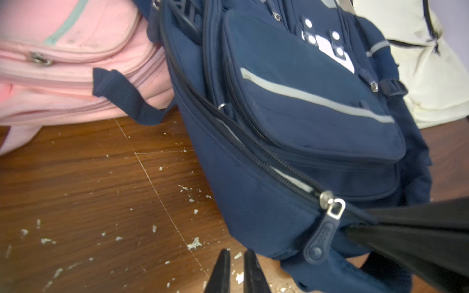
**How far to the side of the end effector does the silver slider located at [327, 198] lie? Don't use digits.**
right two inches

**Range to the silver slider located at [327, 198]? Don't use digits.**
four inches

